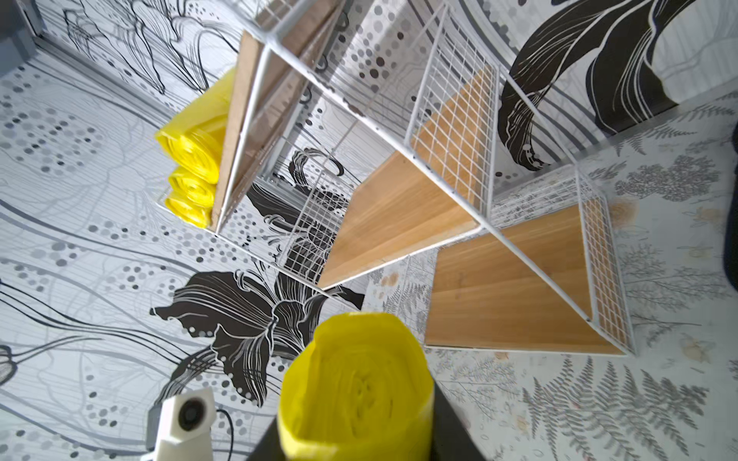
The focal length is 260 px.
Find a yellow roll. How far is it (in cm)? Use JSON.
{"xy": [336, 420], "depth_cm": 6.2}
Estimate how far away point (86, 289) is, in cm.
51.8
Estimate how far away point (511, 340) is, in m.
0.355
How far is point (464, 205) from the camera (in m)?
0.162
